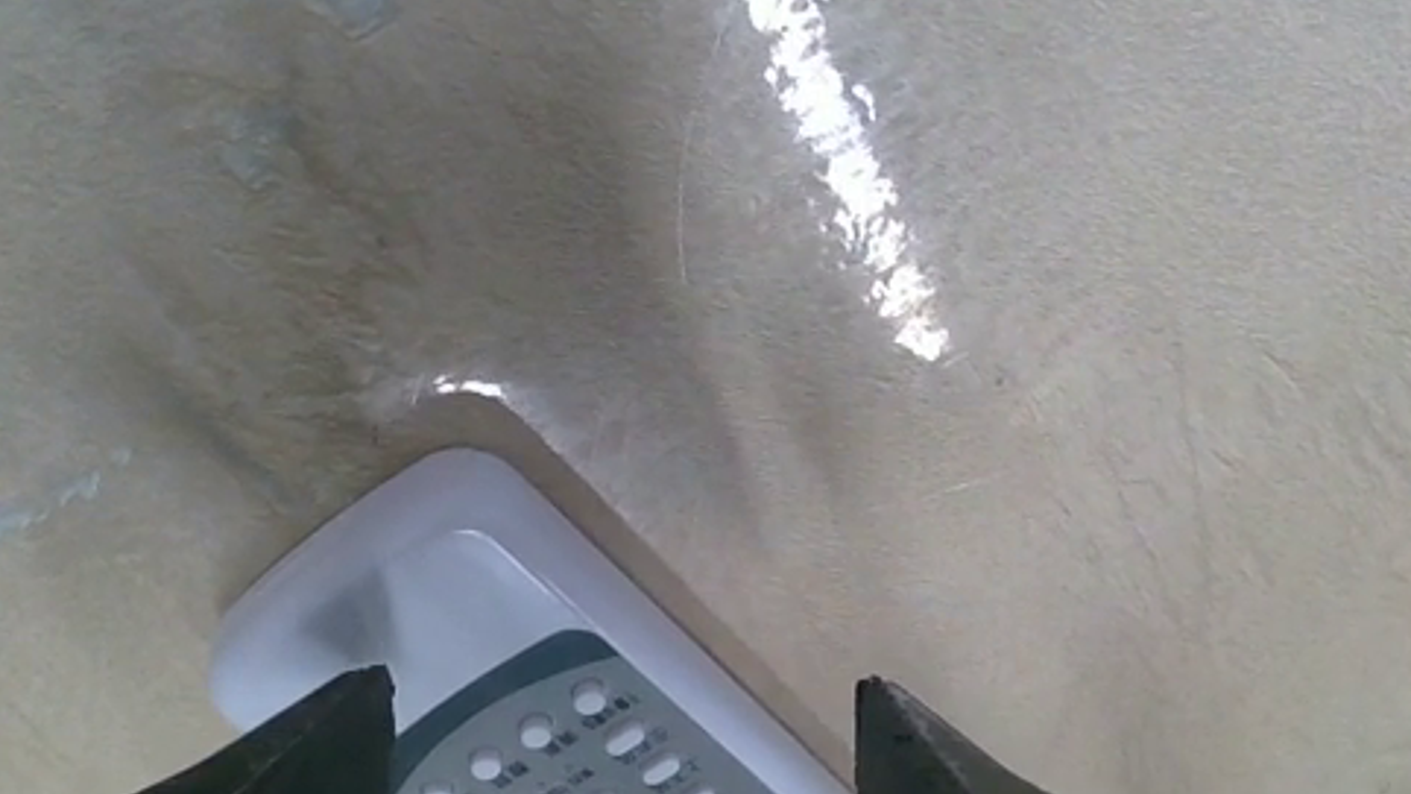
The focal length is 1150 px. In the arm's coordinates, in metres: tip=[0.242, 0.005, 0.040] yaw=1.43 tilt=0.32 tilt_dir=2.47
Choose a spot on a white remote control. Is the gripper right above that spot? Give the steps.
White remote control: pixel (584, 763)
Spot straight below the gripper: (607, 633)
Offset right in the picture ≈ -0.004 m
Offset up in the picture ≈ -0.025 m
Picture right, in the arm's axes = (cos(yaw), sin(yaw)) = (cos(1.43), sin(1.43)) = (0.140, 0.990)
Picture up, in the arm's axes = (-sin(yaw), cos(yaw)) = (-0.990, 0.140)
Move = offset right × picture right + offset up × picture up = -0.004 × (0.140, 0.990) + (-0.025) × (-0.990, 0.140) = (0.024, -0.007) m
Target = tip + move = (0.242, 0.005) + (0.024, -0.007) = (0.266, -0.002) m
Length of the move = √(0.024² + (-0.007)²) = 0.025 m
Lined up (within 0.02 m)? 0.025 ≥ 0.02, so no
